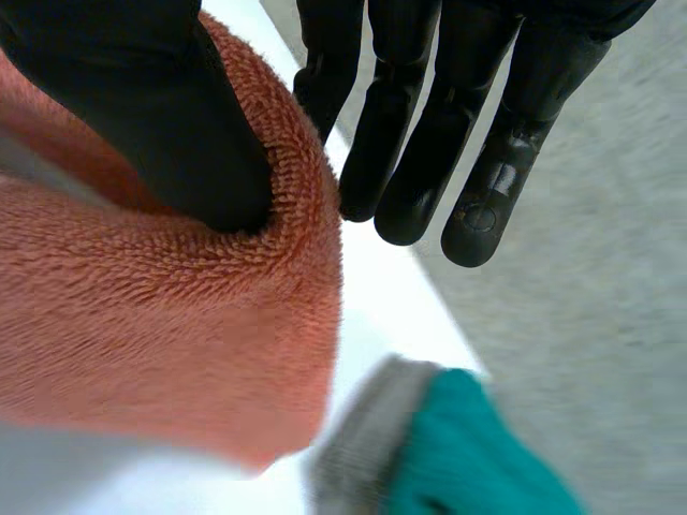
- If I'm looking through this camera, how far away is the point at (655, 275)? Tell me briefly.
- 55.1 cm.
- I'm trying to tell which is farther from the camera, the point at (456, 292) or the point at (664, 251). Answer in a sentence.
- The point at (456, 292) lies farther out.
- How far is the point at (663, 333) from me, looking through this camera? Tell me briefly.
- About 56.1 cm from the camera.
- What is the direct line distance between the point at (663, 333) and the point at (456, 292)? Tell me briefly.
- Just about 27.6 cm.
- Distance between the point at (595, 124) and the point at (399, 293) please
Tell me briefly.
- approx 33.4 cm
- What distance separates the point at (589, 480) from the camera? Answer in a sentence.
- It's 64.8 cm away.
